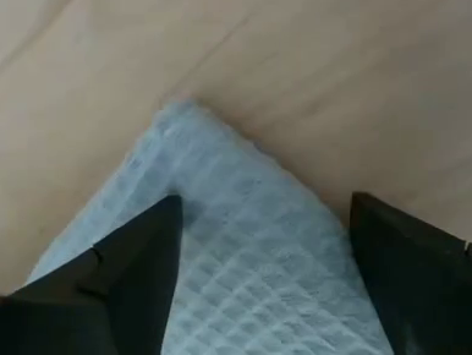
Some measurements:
Is the grey cloth at pixel 269,298 less than 1.4 cm from the gripper's fingertips? Yes or no?
Answer: no
